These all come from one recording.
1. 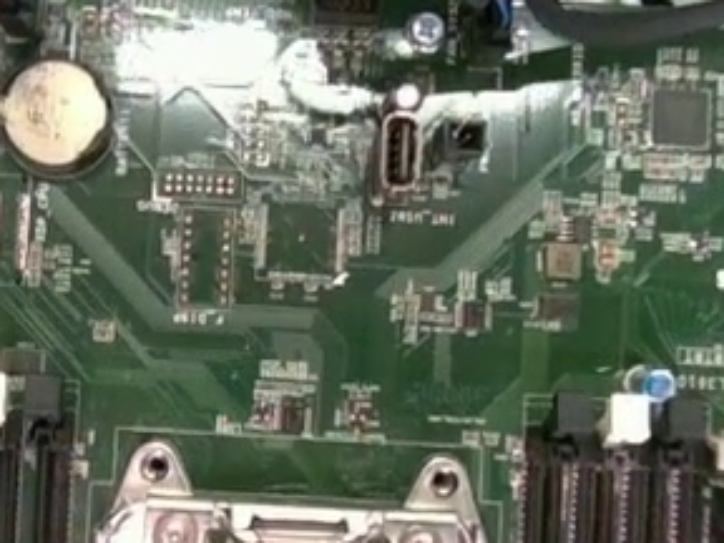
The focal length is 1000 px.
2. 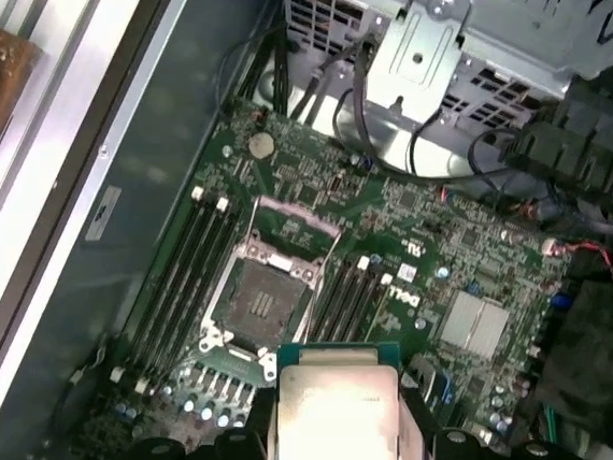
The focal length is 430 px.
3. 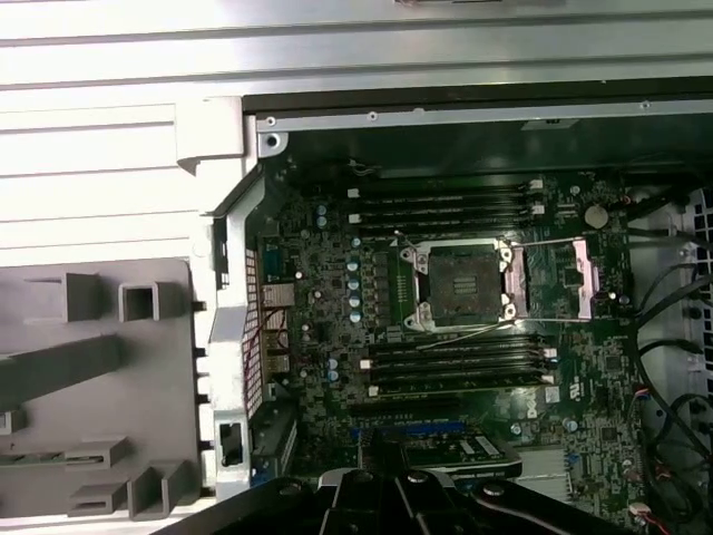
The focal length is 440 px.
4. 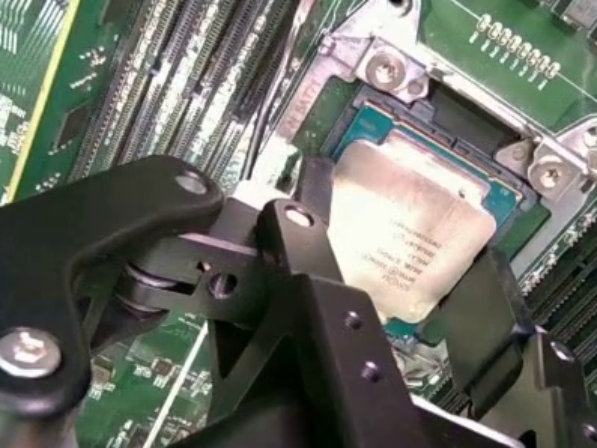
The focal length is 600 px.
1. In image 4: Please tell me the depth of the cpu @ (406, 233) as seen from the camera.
About 0.149 metres from the camera.
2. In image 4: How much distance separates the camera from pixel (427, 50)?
Estimated at 0.136 metres.
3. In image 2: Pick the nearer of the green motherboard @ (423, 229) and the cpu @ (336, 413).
The cpu is the nearer one.
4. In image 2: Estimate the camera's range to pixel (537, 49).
It's 0.263 metres away.
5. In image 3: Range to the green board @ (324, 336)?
0.359 metres.
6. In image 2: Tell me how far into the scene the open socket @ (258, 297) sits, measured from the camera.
The camera is 0.333 metres from the open socket @ (258, 297).
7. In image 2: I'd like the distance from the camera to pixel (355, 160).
0.340 metres from the camera.
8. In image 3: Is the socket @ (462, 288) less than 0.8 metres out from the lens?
Yes.
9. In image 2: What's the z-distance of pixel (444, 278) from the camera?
The depth is 0.339 metres.
